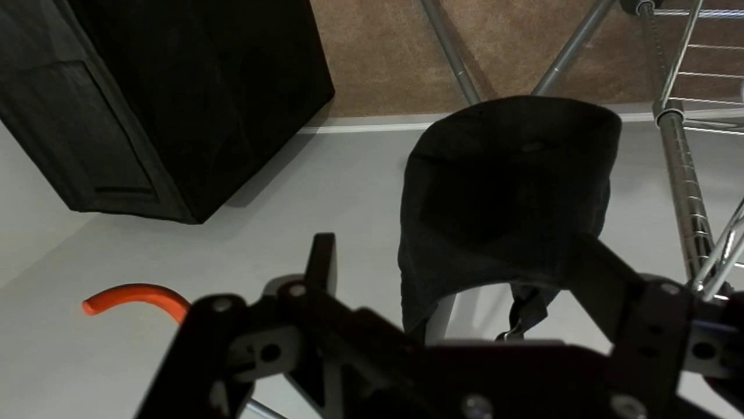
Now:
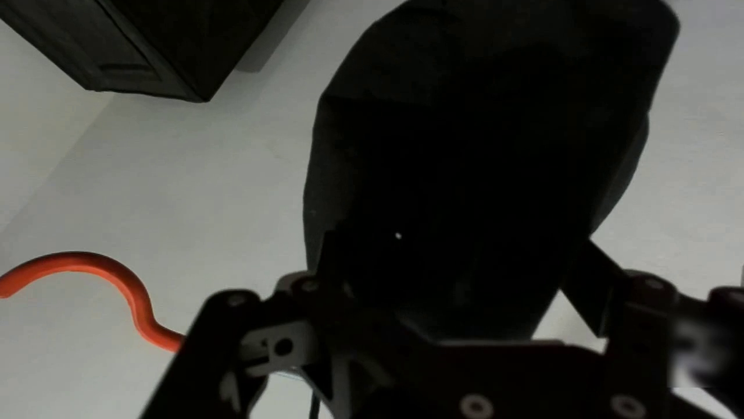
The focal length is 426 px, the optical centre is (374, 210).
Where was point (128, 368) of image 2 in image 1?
out of view
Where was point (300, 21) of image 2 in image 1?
[288, 169]
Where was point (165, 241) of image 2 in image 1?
[131, 357]
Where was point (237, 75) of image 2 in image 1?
[225, 208]
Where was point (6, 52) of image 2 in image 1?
[1, 171]
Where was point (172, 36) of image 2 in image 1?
[183, 165]
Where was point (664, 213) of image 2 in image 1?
hidden
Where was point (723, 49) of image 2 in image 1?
[630, 204]
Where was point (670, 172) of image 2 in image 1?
hidden
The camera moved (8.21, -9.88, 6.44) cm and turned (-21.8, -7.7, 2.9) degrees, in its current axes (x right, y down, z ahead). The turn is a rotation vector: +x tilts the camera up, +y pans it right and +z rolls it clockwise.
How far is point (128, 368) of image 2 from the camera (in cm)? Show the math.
Match in image 1: out of view, so can't triangulate
Depth by eye ≈ 75.6 cm
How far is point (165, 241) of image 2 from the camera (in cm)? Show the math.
Match in image 1: (131, 357)
Lens distortion: small
Corrected for the turn = (131, 357) rotated by (21.8, 7.7, -2.9) degrees = (216, 195)
Shift in x = 216 - 165 = 51 px
Pixels from centre = 216 - 374 = -158 px
Depth = (focal length · move right - pixels from centre · move ahead) / shift = (426 · 8.21 - (-158) · 6.44) / 51 = (3497.46 - (-1017.52)) / 51 = 4514.98 / 51 = 88.5 cm
